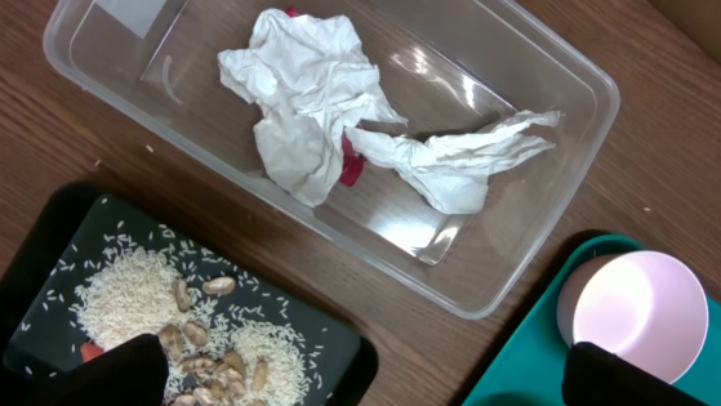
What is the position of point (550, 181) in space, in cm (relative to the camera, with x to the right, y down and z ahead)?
(13.5, -1.6, 29.5)

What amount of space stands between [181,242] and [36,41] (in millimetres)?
189

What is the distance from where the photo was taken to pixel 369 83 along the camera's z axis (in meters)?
0.311

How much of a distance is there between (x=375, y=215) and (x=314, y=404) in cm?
17.0

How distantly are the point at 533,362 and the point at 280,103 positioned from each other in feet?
1.042

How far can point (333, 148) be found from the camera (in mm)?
312

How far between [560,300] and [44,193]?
1.429 feet

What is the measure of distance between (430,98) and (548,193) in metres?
0.130

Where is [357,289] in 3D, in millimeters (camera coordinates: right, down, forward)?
(-2, 75, 361)

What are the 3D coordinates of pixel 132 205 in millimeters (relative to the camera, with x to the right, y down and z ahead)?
(-181, 2, 335)

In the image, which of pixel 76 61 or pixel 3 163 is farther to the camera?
pixel 3 163

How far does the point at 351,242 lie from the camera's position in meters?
0.335

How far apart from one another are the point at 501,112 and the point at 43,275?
0.396 metres

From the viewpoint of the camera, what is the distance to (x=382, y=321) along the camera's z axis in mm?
364

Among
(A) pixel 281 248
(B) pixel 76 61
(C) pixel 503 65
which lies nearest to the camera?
(B) pixel 76 61

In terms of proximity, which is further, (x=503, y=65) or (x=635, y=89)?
(x=635, y=89)

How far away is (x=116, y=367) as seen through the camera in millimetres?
77

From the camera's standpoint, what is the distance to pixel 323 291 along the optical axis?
1.174 feet

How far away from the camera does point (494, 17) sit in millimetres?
271

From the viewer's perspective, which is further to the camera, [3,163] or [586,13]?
[586,13]

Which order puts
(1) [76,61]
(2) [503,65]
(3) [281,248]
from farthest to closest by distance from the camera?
(3) [281,248], (2) [503,65], (1) [76,61]

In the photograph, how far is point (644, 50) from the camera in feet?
1.233

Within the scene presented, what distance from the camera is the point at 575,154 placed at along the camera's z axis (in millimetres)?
282
